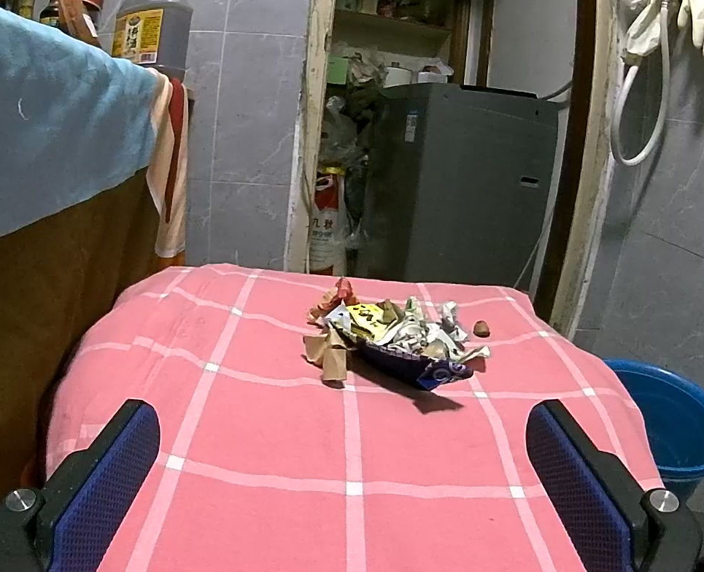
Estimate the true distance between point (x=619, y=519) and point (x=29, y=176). 0.309 metres
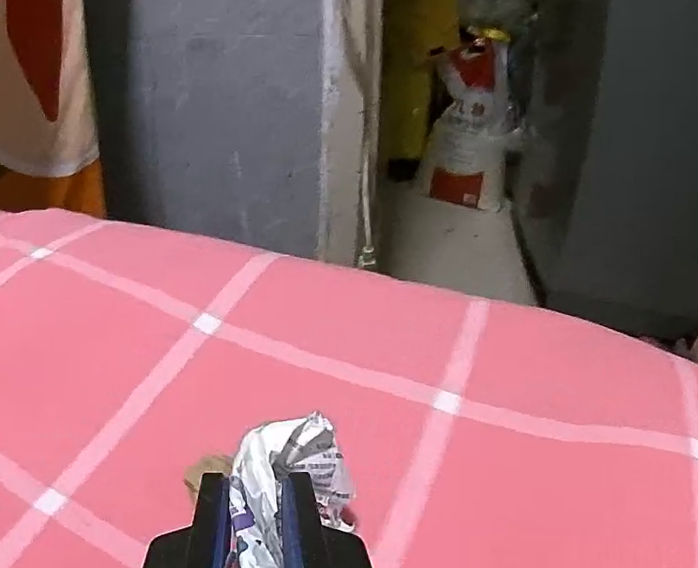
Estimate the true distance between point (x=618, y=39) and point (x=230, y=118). 0.641 metres
